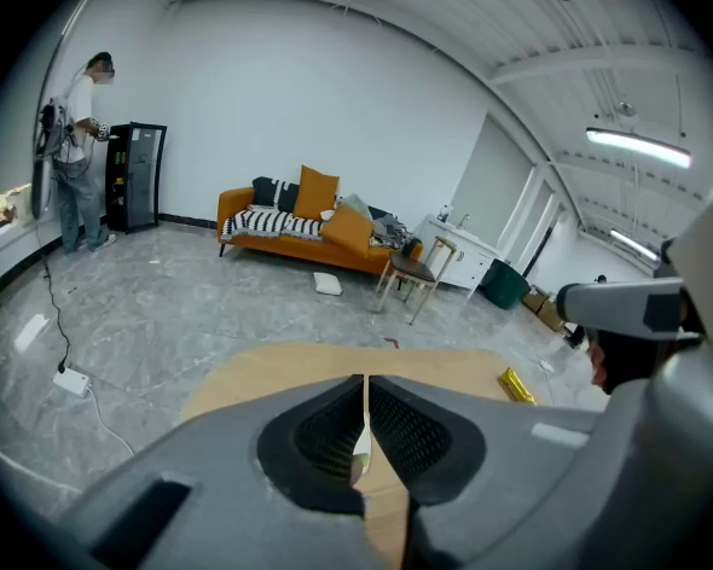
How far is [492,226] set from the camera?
251.6 centimetres

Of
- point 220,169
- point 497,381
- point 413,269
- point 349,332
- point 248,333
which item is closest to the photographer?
point 497,381

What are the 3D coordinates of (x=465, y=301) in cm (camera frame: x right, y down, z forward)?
(149.3, 22.7, 225.1)

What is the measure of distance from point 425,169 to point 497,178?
1357mm

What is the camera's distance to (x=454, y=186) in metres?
1.959

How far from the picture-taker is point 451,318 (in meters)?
1.702

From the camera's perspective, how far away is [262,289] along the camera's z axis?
1.207m

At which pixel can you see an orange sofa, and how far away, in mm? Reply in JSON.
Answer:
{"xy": [297, 251], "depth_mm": 1379}

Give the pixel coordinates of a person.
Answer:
(77, 150)

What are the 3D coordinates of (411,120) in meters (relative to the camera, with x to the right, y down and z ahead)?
(0.562, -1.761, 1.489)

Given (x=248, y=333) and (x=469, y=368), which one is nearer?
(x=469, y=368)

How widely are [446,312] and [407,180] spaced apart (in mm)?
1524

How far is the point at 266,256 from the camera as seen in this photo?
5.226 ft

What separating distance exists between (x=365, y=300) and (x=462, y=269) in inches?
55.58

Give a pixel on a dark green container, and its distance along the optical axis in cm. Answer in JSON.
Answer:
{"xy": [505, 284], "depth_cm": 236.8}

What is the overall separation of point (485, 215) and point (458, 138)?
4.189ft

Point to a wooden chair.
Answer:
(410, 279)

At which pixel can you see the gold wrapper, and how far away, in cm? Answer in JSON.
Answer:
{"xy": [512, 384], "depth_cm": 41.6}

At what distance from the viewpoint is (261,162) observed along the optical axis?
148.2cm

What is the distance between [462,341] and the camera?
4.602 feet

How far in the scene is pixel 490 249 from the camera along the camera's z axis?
1.972m
